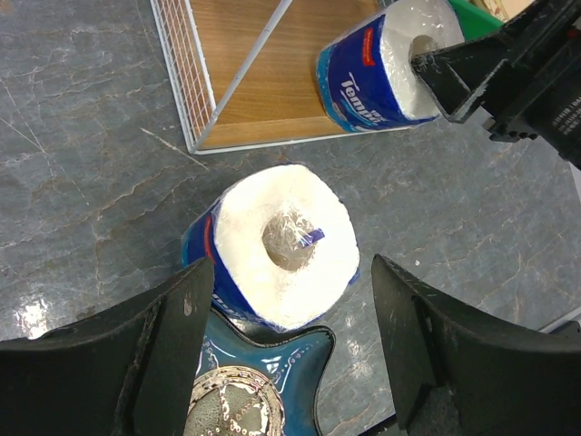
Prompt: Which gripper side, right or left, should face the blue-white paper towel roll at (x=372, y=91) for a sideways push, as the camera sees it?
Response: right

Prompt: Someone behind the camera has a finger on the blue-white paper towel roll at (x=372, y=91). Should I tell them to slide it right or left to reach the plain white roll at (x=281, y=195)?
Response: left

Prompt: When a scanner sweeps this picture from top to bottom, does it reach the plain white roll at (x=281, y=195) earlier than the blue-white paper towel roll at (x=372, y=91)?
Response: no

